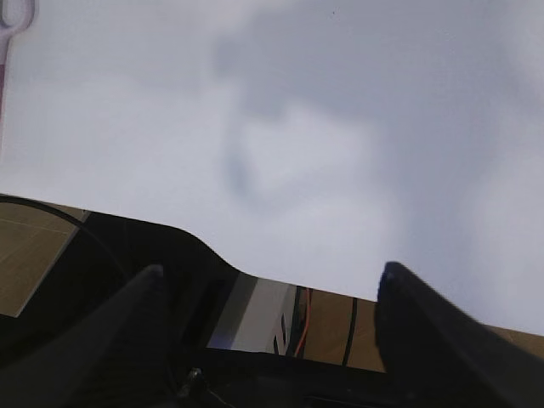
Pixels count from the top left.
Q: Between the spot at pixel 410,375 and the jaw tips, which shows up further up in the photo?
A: The jaw tips are further up in the photo.
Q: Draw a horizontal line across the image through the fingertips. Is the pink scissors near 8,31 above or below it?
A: In the image, the pink scissors near 8,31 is above the fingertips.
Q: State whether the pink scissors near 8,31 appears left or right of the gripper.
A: Relative to the gripper, the pink scissors near 8,31 is on the left.
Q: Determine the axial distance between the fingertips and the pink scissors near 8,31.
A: Only counting the approach direction, the pink scissors near 8,31 is forward of the fingertip plane by 7.1 in.
